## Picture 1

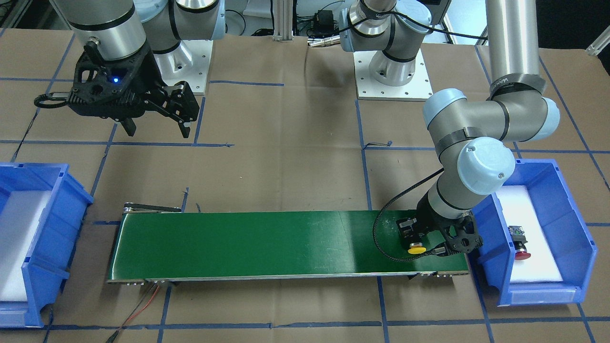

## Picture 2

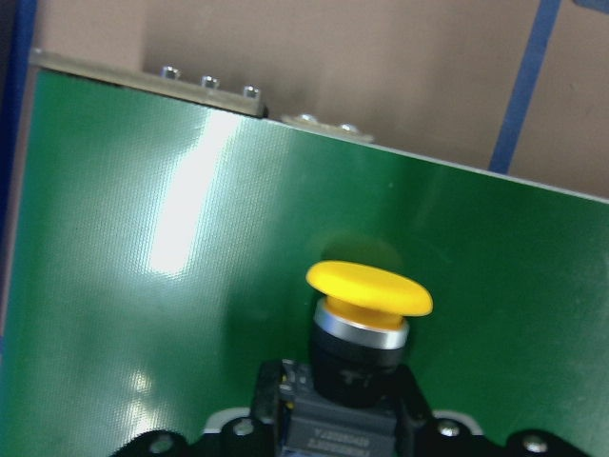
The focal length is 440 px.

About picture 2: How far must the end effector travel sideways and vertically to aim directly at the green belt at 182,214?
Left: 56 mm, up: 63 mm.

